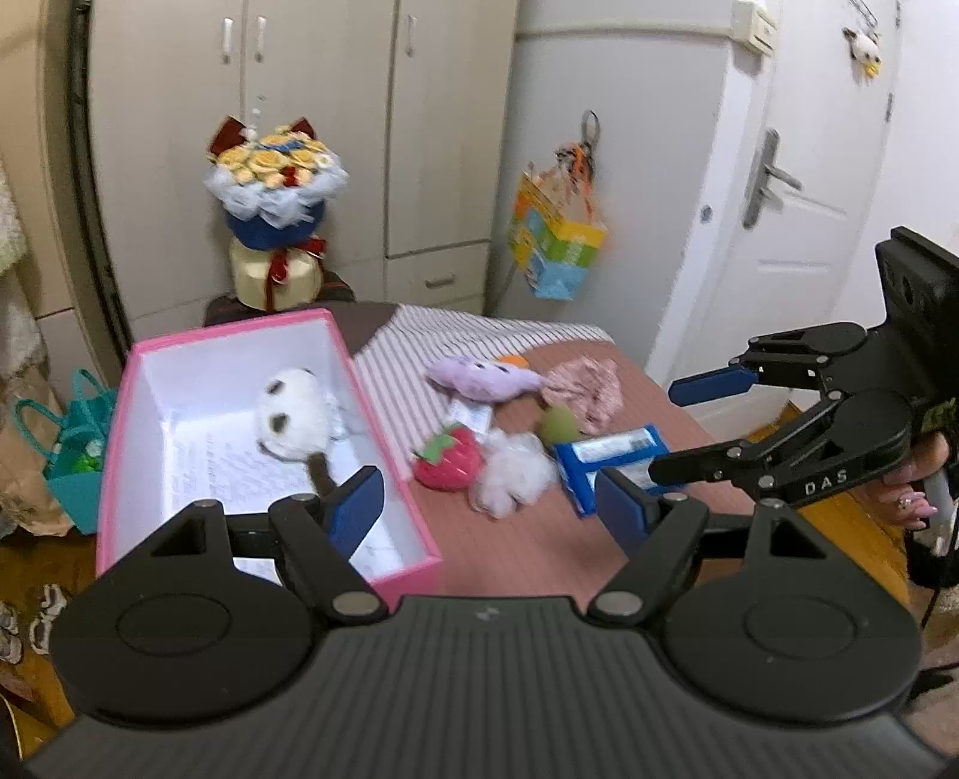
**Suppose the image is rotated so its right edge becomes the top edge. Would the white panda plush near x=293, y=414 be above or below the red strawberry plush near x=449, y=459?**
below

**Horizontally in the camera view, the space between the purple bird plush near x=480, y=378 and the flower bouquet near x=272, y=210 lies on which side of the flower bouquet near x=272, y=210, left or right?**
right

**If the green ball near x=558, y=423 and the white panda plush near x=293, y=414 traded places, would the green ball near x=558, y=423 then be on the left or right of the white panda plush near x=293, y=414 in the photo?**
left

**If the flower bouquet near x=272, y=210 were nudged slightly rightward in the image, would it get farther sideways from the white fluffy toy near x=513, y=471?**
no

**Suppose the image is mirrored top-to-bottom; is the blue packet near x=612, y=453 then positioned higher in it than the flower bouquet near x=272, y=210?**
yes

